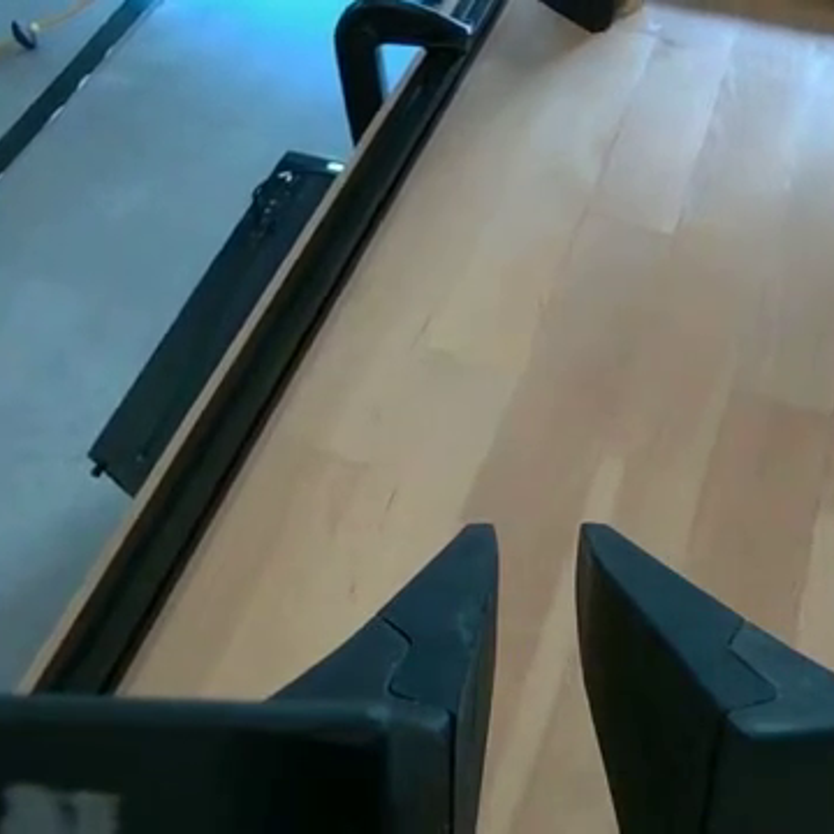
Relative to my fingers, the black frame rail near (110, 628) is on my left.
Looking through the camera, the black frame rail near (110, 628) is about 0.29 metres away.
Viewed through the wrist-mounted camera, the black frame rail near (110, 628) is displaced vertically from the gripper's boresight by 0.12 metres down.
